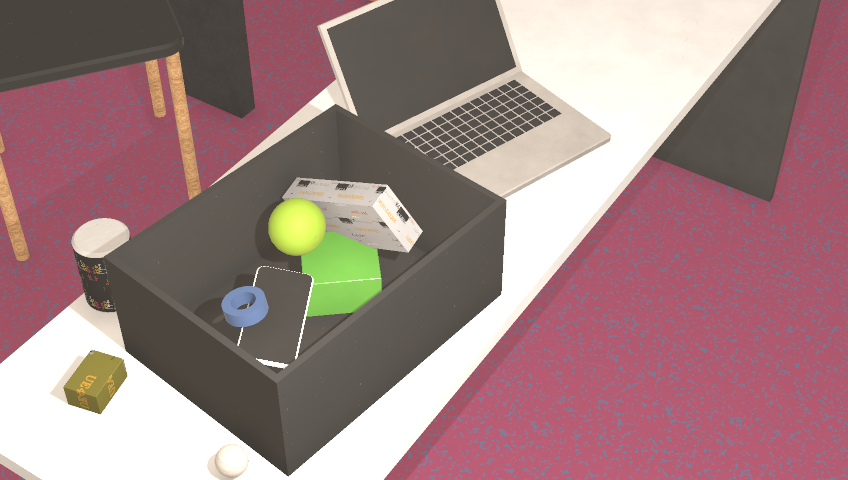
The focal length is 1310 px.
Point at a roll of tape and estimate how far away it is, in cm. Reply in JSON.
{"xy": [248, 314], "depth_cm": 159.3}
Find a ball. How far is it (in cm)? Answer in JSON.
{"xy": [231, 460], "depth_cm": 151.8}
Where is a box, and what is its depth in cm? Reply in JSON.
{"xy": [341, 275], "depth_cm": 169.9}
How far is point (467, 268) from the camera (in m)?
1.650
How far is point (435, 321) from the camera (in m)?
1.650
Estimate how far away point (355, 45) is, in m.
1.945
